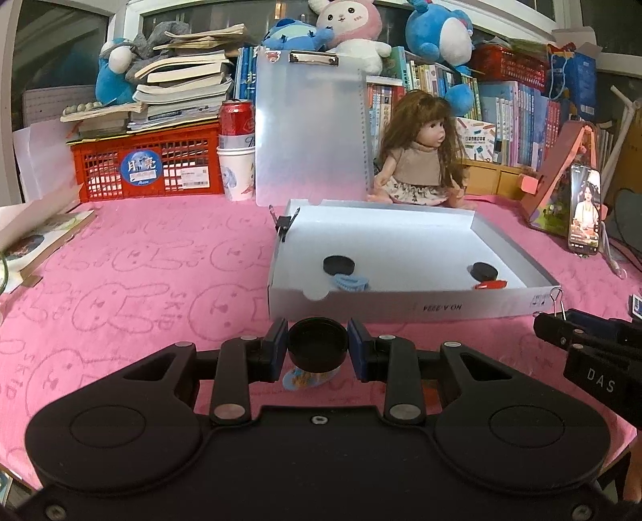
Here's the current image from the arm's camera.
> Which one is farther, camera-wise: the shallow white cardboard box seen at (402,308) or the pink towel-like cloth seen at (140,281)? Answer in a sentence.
The pink towel-like cloth is deeper.
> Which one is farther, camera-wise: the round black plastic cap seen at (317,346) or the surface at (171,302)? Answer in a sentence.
The surface at (171,302) is deeper.
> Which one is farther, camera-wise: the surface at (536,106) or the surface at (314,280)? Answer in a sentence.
The surface at (536,106) is deeper.
